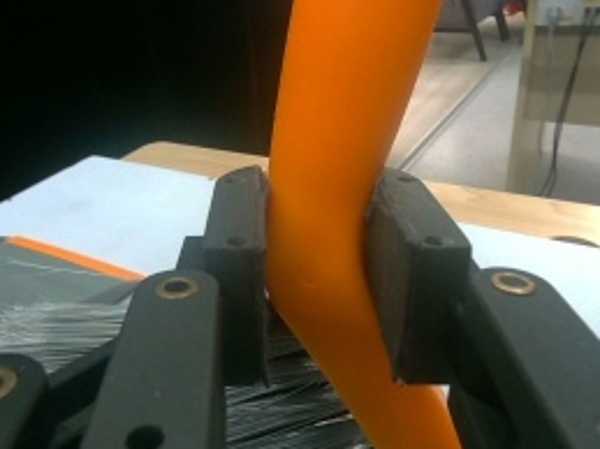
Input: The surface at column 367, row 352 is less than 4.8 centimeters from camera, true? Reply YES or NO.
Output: NO.
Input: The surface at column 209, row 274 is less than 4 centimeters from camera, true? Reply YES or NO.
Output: NO.
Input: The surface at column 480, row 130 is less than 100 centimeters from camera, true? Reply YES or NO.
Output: NO.
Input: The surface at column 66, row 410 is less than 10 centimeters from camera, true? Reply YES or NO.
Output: YES.
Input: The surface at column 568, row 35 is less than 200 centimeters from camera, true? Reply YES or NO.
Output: YES.
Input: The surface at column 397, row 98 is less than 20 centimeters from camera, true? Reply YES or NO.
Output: YES.
